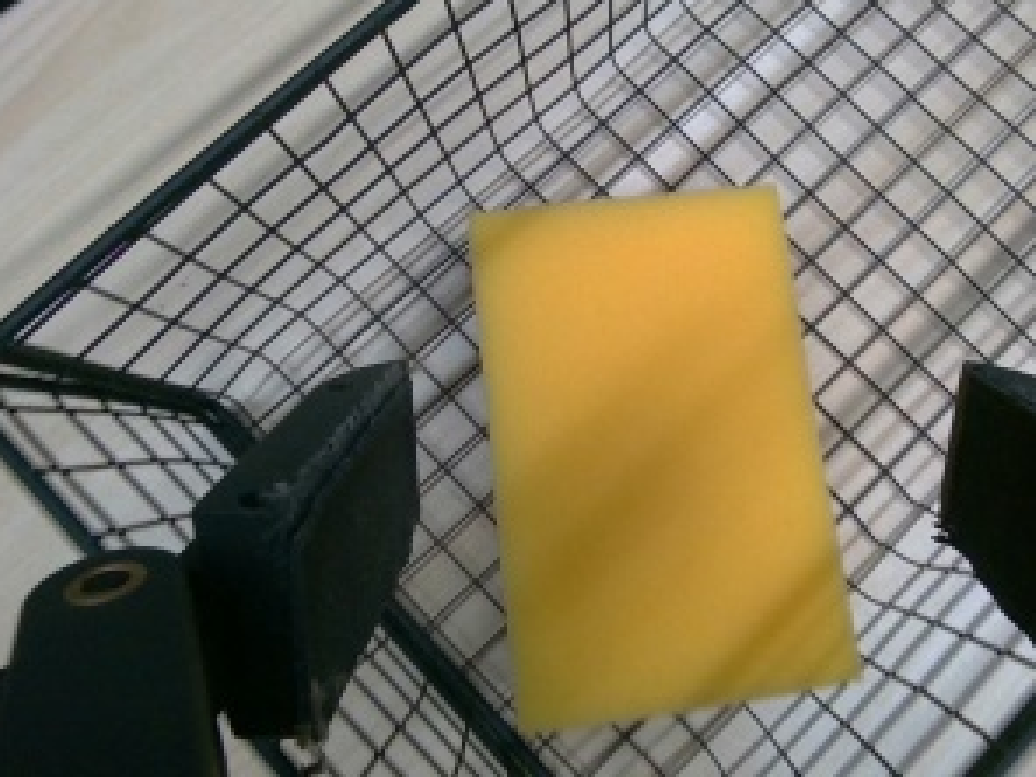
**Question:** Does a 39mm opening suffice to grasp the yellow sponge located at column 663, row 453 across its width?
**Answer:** No

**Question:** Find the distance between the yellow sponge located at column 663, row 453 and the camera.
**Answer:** Around 15.5cm.

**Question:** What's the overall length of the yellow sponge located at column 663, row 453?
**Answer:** That's around 10.4cm.

